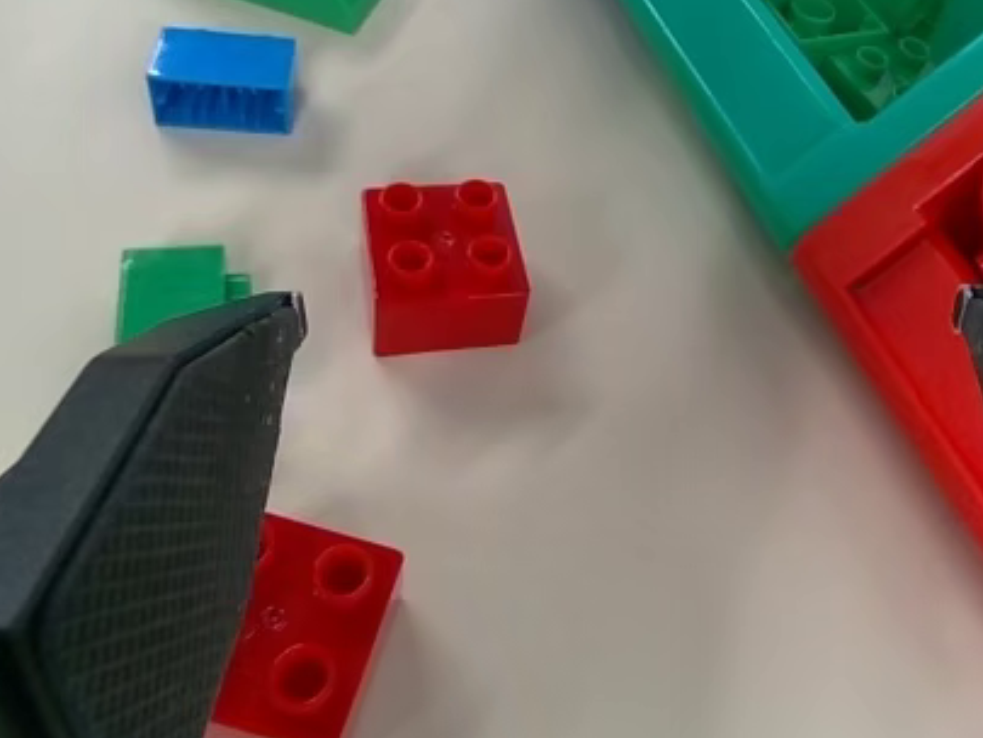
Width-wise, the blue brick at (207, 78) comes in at 0.032 metres.
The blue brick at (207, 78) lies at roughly 0.222 metres from the camera.
